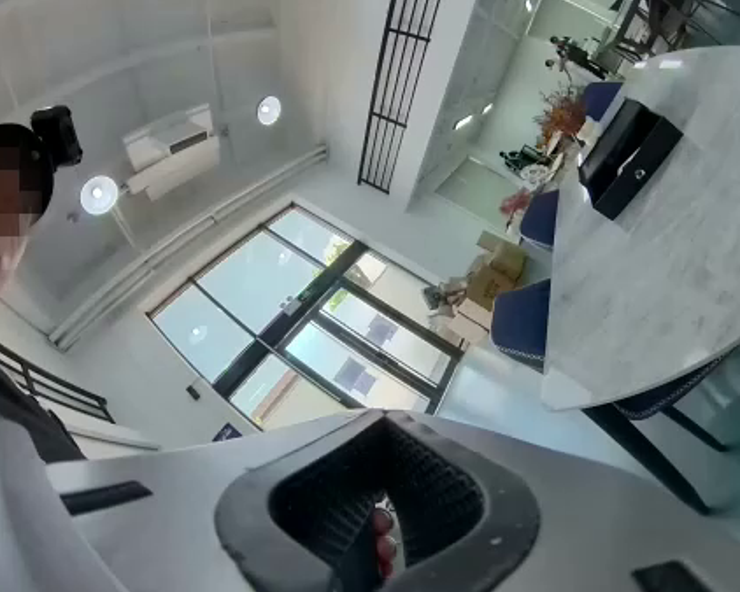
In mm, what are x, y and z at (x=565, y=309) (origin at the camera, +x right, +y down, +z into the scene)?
(414, 32, 480)

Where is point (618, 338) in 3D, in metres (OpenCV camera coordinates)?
(0.349, 0.065, 0.286)

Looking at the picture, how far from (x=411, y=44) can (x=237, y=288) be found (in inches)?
184.40

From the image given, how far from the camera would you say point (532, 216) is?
3.148ft

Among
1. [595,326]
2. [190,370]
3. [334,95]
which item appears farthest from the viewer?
[334,95]

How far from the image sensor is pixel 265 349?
3718 millimetres

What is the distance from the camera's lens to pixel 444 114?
3.770 meters

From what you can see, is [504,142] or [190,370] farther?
[504,142]

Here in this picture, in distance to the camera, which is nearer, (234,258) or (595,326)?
(595,326)

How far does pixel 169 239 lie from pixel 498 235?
609.2cm

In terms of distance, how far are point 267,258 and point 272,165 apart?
199.2cm

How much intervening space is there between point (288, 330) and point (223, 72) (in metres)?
4.271

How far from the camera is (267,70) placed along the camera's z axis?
3.628 m

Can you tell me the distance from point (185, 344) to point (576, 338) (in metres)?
4.479

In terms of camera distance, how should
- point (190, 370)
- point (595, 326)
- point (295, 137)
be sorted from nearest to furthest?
1. point (595, 326)
2. point (190, 370)
3. point (295, 137)

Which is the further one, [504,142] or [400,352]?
[504,142]

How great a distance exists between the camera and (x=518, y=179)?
17.912 feet

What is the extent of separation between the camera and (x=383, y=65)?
3.404 metres

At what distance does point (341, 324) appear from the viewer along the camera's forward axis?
4058mm

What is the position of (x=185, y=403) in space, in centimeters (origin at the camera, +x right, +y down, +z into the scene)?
(-239.7, 140.8, 295.0)

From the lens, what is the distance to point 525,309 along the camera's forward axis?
63.7cm

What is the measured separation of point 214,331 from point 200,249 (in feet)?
4.671

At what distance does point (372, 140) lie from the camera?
4.572m
